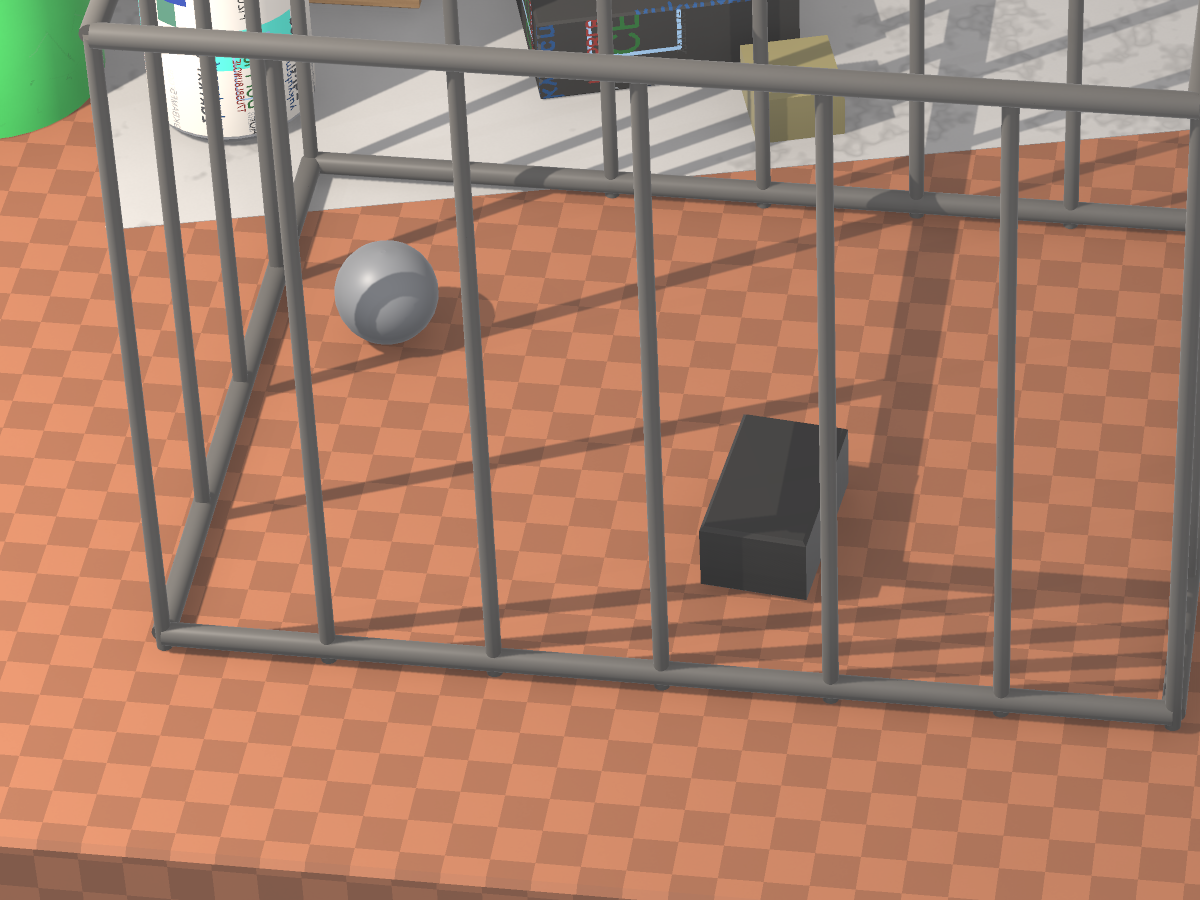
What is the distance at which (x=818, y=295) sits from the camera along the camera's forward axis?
1.422m

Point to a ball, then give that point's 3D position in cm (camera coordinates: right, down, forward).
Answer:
[386,292], at (-6.3, -4.7, 162.0)

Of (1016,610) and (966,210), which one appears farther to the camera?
(966,210)

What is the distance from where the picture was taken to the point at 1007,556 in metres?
1.470

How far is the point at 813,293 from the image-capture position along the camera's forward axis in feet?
5.423

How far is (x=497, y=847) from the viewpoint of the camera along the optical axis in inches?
58.19

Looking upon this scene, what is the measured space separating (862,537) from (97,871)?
0.244 metres

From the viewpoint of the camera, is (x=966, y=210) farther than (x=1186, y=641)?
Yes

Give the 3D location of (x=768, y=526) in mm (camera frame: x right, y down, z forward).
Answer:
(47, 22, 1539)

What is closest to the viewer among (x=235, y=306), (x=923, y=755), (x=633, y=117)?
(x=633, y=117)

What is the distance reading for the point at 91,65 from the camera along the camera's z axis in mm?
1408

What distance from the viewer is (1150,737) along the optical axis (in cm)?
150.1

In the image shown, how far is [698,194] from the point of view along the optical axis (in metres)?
1.684

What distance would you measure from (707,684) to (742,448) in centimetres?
8.2

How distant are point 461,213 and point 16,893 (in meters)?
0.235

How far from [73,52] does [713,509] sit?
0.990 feet

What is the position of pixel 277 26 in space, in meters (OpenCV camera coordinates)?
(-0.100, -0.131, 1.695)

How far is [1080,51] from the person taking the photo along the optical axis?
162.8 cm
